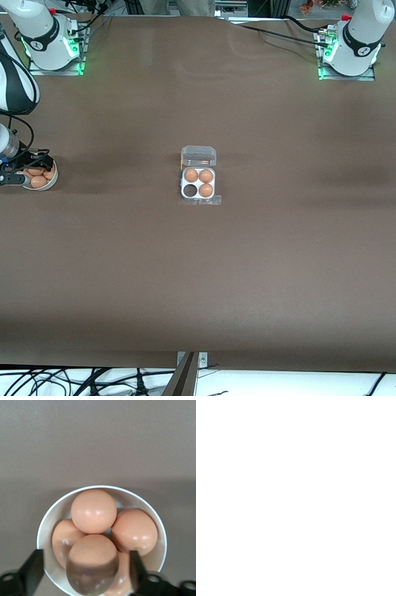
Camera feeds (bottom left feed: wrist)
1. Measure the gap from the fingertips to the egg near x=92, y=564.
0.022 m.
